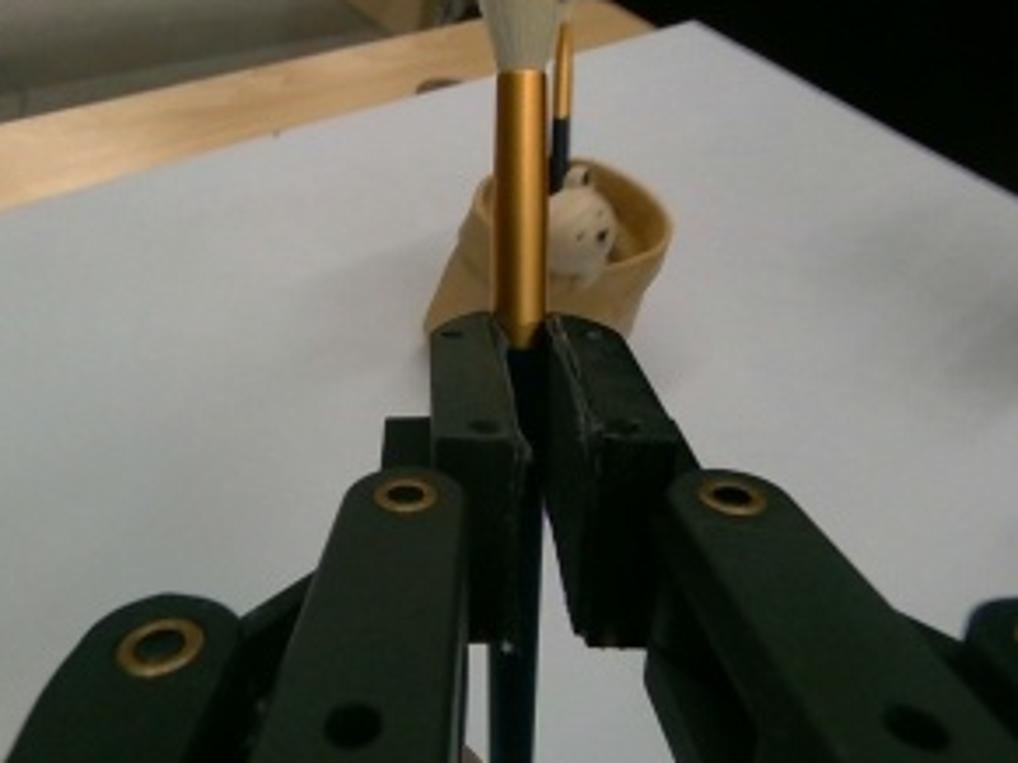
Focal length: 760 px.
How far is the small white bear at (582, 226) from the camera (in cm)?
24.2
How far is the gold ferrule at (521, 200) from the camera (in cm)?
9.6
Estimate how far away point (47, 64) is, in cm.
168.8
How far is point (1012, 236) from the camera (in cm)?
46.4
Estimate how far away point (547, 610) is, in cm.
25.3
